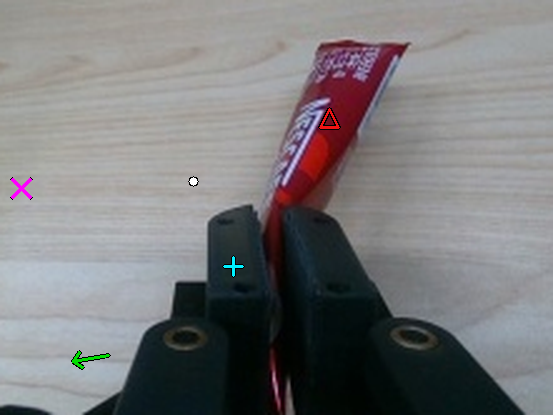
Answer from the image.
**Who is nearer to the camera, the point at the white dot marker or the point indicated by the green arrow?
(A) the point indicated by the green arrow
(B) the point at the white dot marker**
(A) the point indicated by the green arrow

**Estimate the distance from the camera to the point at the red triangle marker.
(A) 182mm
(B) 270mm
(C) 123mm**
(C) 123mm

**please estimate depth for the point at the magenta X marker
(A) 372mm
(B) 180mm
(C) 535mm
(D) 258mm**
(B) 180mm

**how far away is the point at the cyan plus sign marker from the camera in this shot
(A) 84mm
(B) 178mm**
(A) 84mm

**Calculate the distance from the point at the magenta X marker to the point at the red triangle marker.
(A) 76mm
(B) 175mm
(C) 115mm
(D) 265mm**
(C) 115mm

